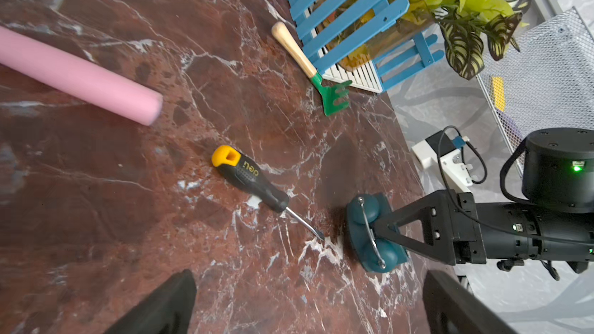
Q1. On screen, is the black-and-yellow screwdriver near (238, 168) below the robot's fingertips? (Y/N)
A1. N

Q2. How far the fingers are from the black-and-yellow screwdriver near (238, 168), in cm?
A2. 13.5

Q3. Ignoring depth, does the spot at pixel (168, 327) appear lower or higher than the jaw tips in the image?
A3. lower

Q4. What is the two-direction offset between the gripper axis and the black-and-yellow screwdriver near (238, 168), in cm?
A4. left by 6.0 / down by 2.3

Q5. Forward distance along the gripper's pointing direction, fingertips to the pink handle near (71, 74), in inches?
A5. 3.5

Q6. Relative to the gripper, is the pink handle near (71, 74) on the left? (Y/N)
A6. Y

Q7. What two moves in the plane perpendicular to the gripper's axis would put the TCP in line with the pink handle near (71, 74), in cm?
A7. left by 14.6 / up by 5.9

